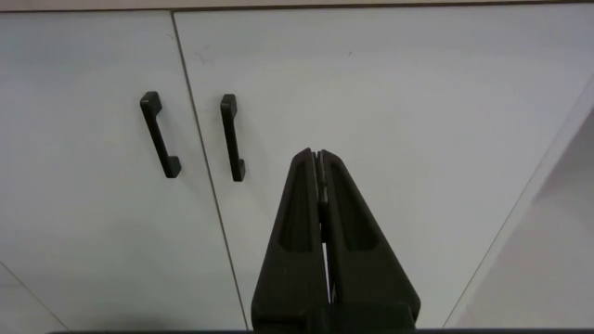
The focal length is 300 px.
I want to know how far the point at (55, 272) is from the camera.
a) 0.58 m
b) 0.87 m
a) 0.58 m
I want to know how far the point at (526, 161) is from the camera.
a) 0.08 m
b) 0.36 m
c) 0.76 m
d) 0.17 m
b) 0.36 m
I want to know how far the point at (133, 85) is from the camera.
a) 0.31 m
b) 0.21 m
a) 0.31 m
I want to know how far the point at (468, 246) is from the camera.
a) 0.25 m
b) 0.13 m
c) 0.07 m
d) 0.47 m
d) 0.47 m
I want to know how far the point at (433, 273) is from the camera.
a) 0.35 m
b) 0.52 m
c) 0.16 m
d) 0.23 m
b) 0.52 m
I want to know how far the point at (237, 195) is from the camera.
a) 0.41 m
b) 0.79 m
a) 0.41 m
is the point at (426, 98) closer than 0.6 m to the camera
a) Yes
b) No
a) Yes
